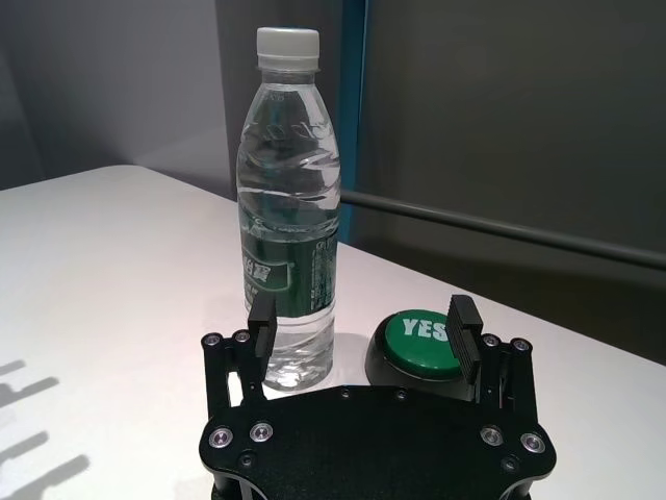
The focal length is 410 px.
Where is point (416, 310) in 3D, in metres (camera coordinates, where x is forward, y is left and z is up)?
(0.312, -0.062, -0.043)

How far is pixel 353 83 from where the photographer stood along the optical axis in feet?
2.82

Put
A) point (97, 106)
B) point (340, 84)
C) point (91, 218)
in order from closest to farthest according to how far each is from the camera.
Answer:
1. point (91, 218)
2. point (97, 106)
3. point (340, 84)

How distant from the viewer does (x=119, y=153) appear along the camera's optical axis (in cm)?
75.9

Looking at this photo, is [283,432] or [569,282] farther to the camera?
[569,282]

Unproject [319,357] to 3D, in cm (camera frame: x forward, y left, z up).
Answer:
(28.2, 1.1, -7.1)

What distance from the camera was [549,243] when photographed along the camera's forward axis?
63.8 cm

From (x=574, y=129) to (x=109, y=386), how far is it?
0.77 metres

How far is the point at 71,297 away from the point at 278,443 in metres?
0.37

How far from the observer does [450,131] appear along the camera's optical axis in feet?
2.66

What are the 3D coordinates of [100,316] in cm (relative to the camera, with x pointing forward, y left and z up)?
(36.3, 21.0, -5.5)

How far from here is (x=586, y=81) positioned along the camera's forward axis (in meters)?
0.66

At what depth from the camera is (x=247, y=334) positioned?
0.484 ft

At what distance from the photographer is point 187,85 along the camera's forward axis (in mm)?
593

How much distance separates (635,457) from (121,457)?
321 millimetres

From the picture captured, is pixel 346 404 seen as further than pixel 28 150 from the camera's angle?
No

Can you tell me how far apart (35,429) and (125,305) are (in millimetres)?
133

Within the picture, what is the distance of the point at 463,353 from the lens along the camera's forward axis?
0.491 ft

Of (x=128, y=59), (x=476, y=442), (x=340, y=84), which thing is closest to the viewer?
(x=476, y=442)

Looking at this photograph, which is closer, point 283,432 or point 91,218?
point 283,432

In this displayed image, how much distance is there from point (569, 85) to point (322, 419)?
76.4 cm

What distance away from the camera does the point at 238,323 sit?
362 millimetres

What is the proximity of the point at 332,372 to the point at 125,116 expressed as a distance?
623mm
